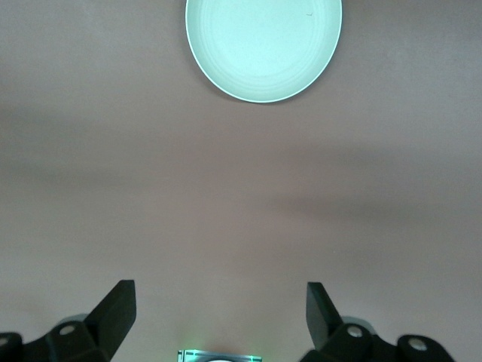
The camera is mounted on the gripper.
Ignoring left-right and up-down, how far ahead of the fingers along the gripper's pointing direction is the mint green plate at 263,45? about 12.3 in
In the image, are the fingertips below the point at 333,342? no
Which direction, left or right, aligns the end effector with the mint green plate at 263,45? right
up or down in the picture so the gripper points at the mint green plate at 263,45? up
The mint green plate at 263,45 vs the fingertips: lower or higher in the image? higher
